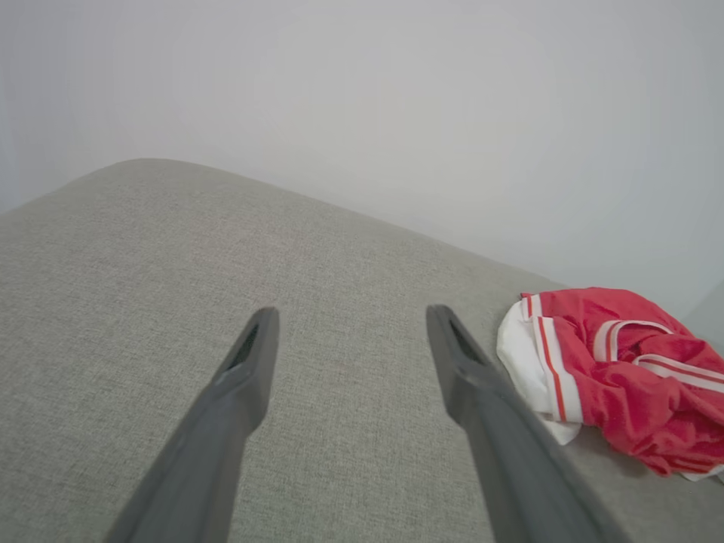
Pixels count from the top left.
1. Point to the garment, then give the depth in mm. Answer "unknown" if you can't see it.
(644,377), 257 mm
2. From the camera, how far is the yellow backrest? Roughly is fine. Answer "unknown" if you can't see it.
unknown
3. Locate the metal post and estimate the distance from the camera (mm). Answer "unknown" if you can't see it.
unknown
